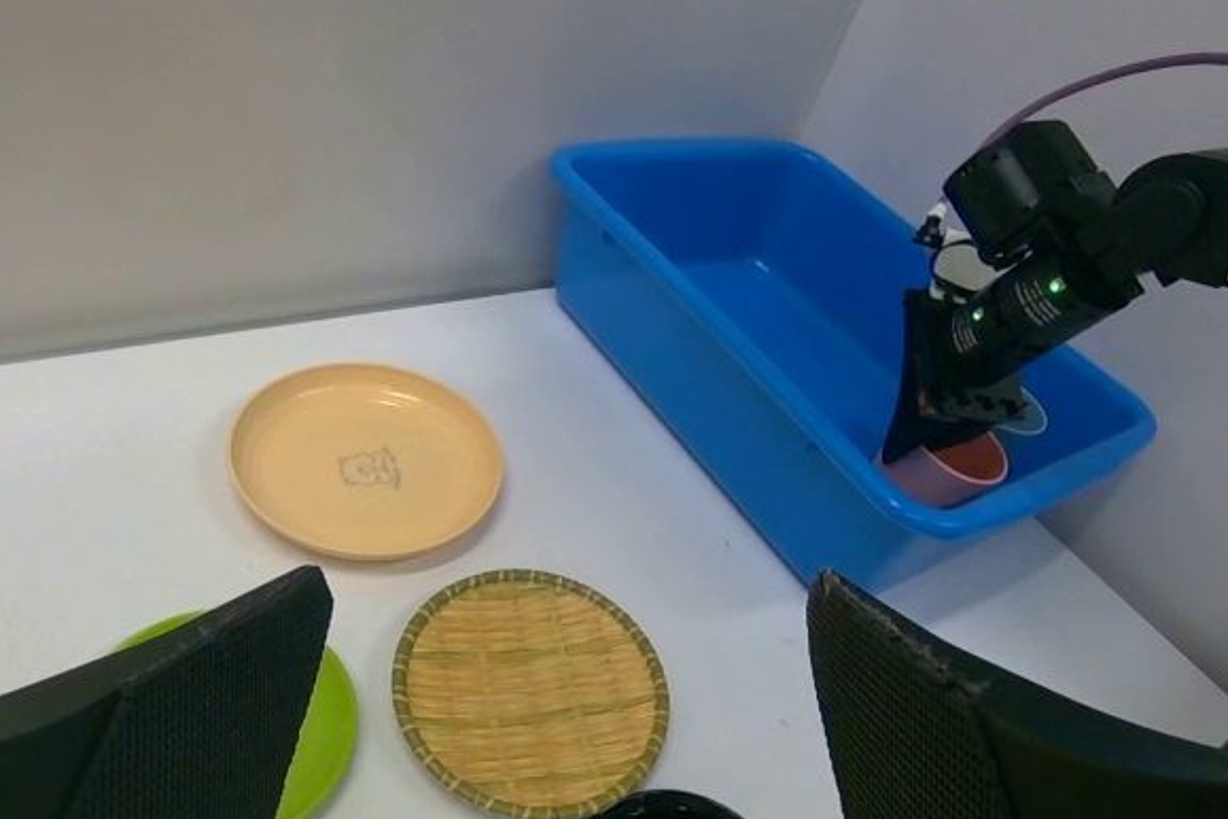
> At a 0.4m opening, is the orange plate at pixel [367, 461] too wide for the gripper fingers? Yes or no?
no
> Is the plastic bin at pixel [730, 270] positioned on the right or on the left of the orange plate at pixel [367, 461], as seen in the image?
right
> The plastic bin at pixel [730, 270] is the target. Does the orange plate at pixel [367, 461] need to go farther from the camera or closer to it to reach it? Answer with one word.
farther
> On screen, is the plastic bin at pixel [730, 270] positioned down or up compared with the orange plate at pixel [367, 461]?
up
